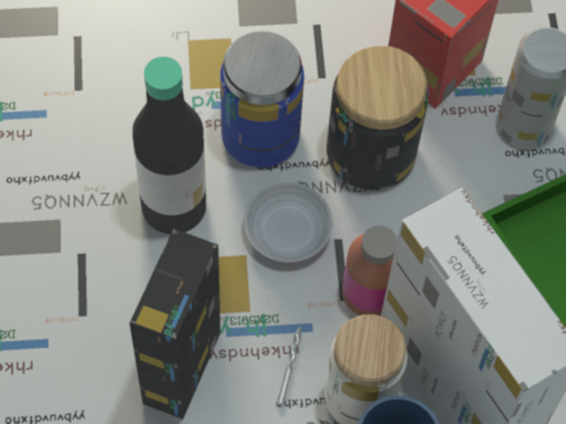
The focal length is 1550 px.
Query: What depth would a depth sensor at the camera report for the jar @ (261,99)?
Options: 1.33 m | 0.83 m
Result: 1.33 m
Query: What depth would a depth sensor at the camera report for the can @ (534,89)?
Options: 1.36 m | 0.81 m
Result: 1.36 m
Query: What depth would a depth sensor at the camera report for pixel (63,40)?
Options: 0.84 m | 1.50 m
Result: 1.50 m
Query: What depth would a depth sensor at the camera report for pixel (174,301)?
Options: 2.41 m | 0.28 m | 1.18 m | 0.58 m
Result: 1.18 m
